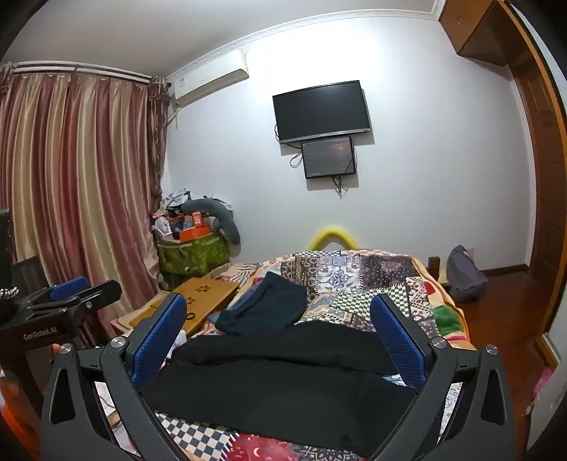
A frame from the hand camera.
| the surface at (231,57) depth (from camera) (m) | 1.48 |
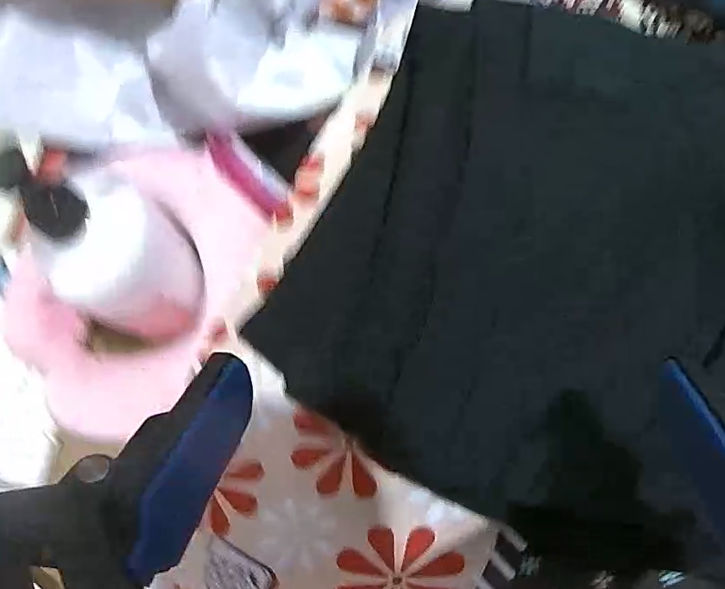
| the surface at (8,321) depth (from camera) (m) | 0.28 |
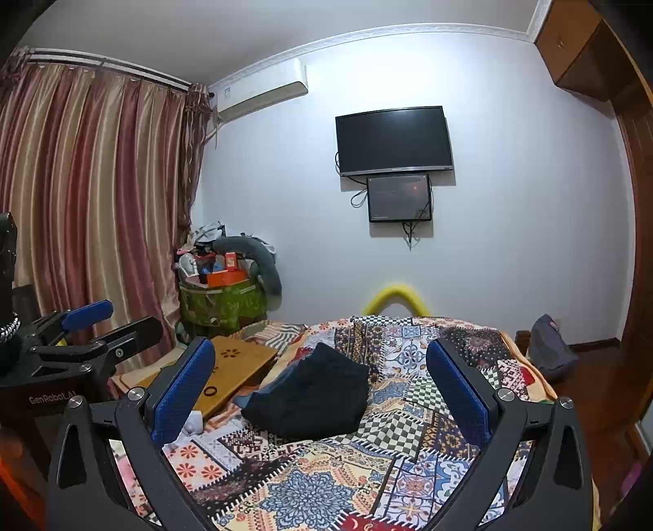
| the surface at (238,282) depth (from camera) (m) | 1.68 |
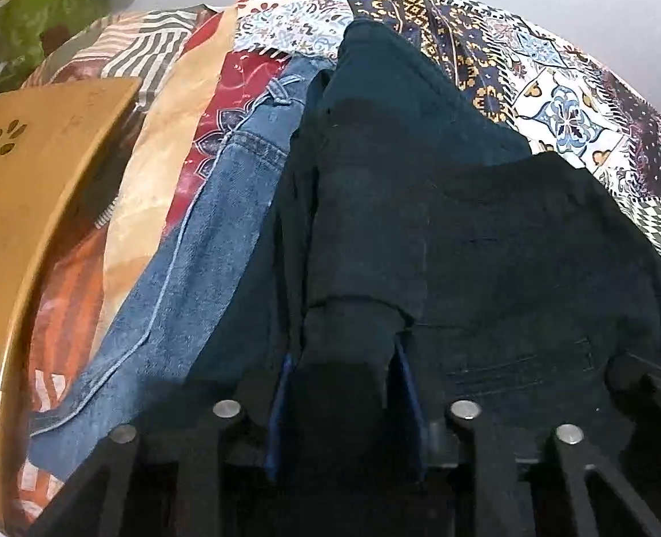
| the surface at (348,88) depth (from camera) (m) | 0.16 |
